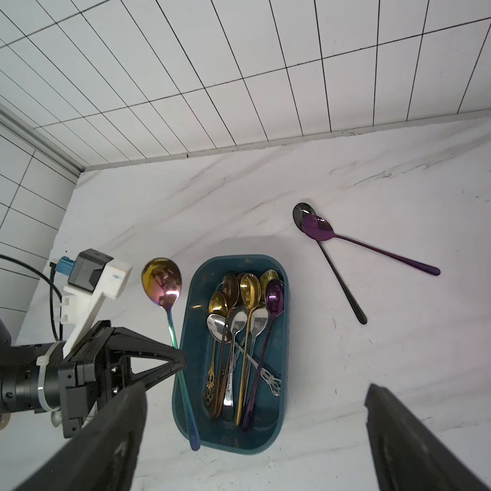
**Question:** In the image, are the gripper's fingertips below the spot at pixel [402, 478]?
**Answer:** no

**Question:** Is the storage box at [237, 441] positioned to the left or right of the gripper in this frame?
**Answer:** left

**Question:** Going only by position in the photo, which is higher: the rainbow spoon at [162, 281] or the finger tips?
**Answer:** the rainbow spoon at [162, 281]

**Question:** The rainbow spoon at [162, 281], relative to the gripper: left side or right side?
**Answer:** left

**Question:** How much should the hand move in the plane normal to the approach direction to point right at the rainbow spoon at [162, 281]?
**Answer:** left 103 millimeters, then down 81 millimeters

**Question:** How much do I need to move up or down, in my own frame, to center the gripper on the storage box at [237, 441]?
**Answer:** down 293 millimeters

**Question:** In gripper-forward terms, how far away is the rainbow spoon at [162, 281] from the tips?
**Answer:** 192 millimeters

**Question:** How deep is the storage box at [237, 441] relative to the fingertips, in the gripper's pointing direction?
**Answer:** 156 millimeters

